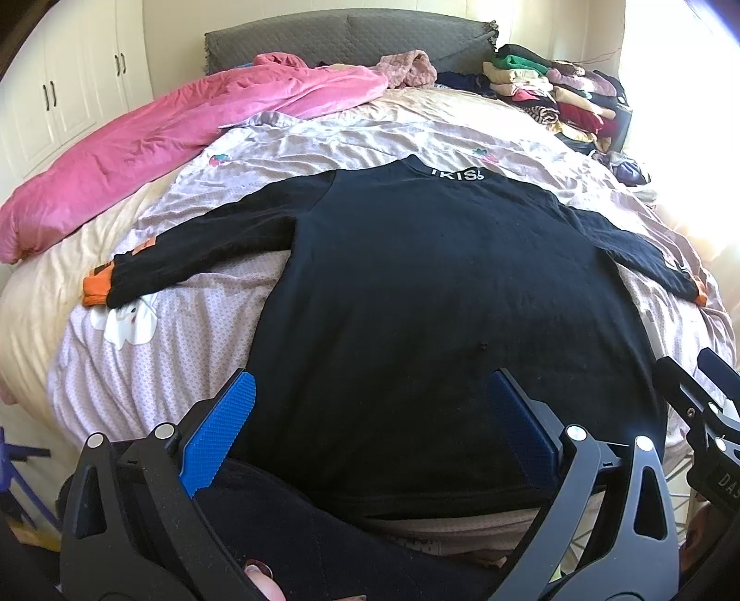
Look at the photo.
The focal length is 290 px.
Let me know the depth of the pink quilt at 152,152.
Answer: 53.3 cm
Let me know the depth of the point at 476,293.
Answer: 25.2 cm
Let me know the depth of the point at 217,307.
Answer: 24.1 cm
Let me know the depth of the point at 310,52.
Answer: 142.3 cm
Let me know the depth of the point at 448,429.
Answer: 18.0 cm
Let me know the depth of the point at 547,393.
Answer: 19.0 cm
